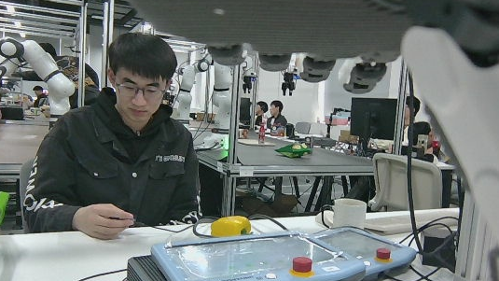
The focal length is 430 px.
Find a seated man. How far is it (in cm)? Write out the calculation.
Pixel: (117, 164)
Endpoints: (37, 152), (179, 123)
Size in the image = sqrt((179 - 37)^2 + (152 - 123)^2) = 145 px
Actual size: about 44.3 cm
Depth = focal length * actual size / size in the image = 430 * 44.3 / 145 = 131.4 cm
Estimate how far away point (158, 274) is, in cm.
67.7
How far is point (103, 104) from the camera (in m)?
1.368
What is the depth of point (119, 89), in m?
1.304
